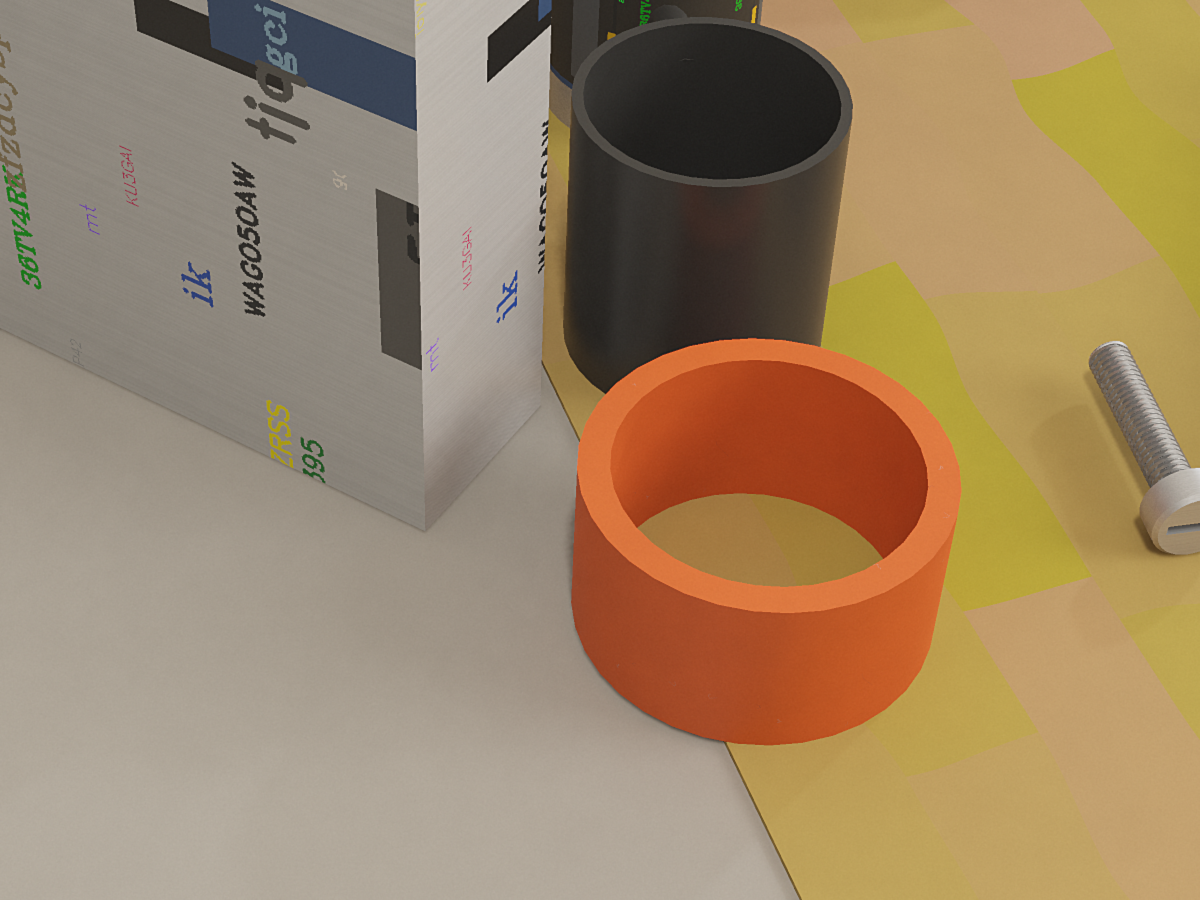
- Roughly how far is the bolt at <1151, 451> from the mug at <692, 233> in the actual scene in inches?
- From the bolt at <1151, 451> to the mug at <692, 233> it is 5.3 in.
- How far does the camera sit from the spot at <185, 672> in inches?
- The depth at the spot at <185, 672> is 23.0 in.
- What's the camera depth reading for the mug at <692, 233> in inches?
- Seen from the camera, the mug at <692, 233> lies at a depth of 23.8 in.
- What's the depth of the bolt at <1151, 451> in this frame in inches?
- Relative to the camera, the bolt at <1151, 451> sits at a depth of 24.7 in.
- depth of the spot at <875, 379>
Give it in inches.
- The spot at <875, 379> has a depth from the camera of 23.4 in.
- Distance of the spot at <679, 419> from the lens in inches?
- The camera is separated from the spot at <679, 419> by 23.8 in.
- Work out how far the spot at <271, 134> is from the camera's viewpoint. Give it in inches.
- Relative to the camera, the spot at <271, 134> sits at a depth of 21.9 in.
